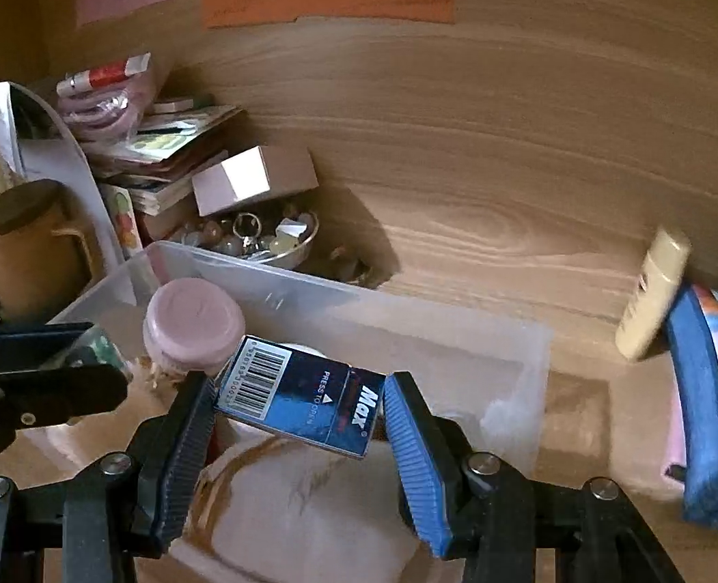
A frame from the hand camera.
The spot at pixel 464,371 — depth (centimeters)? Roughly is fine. 23 cm
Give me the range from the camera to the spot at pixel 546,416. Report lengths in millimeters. 245 mm
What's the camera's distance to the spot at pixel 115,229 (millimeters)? 292 mm
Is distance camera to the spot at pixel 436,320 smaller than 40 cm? yes
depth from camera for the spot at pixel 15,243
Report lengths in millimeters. 234 mm
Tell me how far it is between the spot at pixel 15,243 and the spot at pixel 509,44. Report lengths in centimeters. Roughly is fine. 38 cm
